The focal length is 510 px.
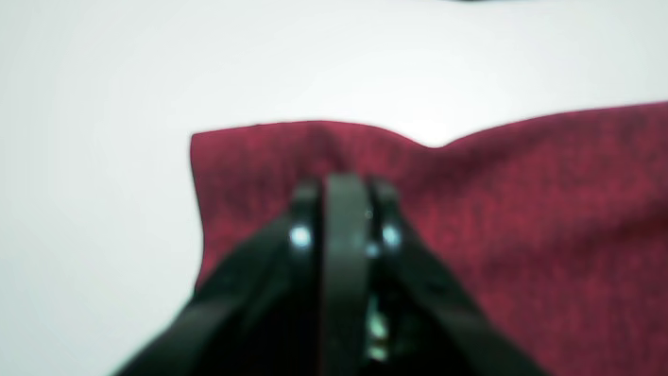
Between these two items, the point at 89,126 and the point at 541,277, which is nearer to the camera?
the point at 541,277

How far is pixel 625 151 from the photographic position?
124 mm

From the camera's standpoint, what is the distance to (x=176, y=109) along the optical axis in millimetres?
153

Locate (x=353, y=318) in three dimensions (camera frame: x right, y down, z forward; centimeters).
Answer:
(0.4, 2.5, 9.7)

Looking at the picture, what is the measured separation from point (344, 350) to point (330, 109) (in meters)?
0.070

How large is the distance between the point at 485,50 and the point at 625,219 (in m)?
0.057

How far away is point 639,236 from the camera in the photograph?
0.381ft

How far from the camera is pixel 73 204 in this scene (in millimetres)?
146

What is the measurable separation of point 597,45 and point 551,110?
0.074ft

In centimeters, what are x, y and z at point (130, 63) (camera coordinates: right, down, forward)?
(-6.3, -3.8, 16.4)

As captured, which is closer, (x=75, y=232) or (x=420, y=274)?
(x=420, y=274)

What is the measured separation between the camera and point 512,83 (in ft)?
0.449

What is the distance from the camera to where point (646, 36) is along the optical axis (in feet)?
0.445

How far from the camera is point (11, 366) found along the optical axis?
0.129m

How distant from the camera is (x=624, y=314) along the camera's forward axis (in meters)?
0.109

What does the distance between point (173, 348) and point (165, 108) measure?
100mm

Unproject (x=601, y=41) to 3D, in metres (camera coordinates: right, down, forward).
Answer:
(0.069, -0.038, 0.137)

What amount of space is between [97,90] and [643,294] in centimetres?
15.9

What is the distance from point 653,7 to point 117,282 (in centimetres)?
15.8

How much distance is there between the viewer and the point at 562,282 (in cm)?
11.5

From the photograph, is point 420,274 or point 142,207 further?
point 142,207
